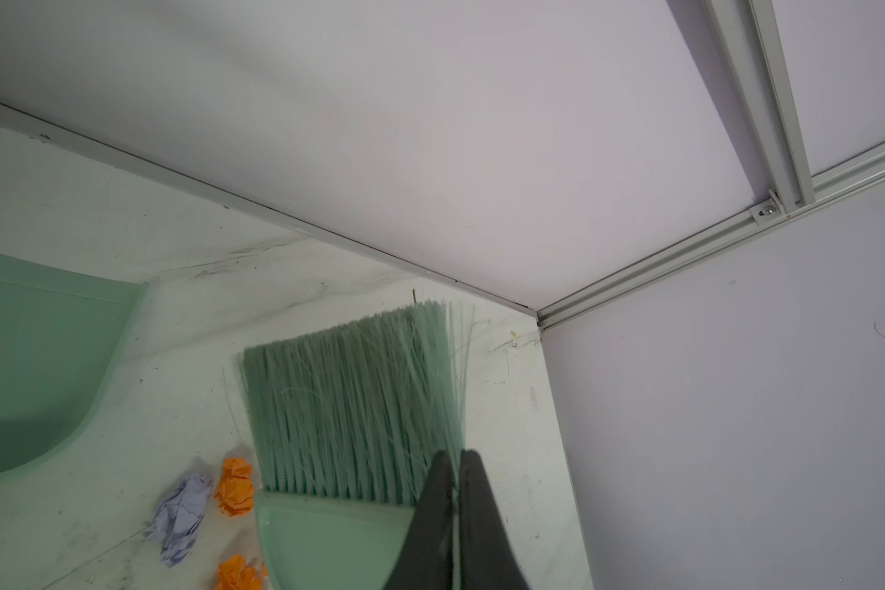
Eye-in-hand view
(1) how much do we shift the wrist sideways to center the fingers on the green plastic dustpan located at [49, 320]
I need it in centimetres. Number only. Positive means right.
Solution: -25.7
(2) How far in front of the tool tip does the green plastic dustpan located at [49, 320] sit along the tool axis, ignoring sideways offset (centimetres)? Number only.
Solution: 12.8
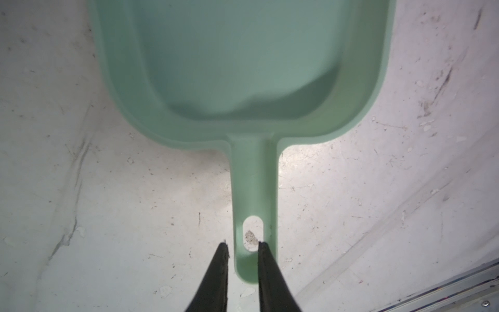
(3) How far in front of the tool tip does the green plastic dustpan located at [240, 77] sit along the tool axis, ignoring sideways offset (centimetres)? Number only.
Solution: 5.8
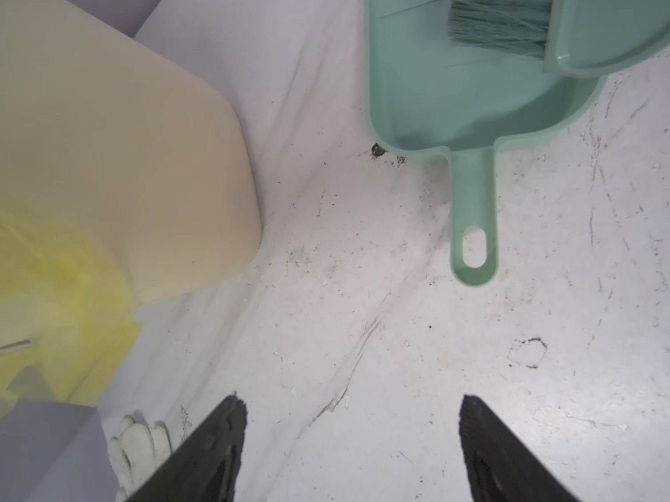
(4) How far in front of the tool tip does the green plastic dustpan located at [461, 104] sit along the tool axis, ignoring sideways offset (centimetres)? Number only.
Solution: 17.1
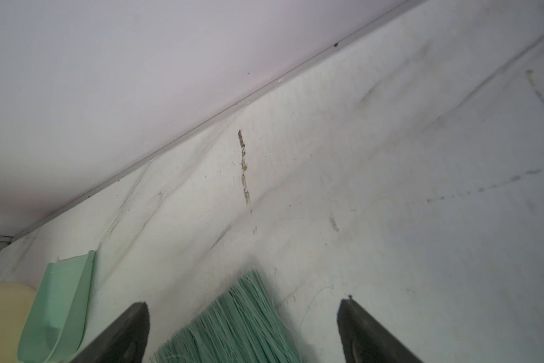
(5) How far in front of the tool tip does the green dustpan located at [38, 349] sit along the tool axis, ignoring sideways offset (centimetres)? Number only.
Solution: 12.3
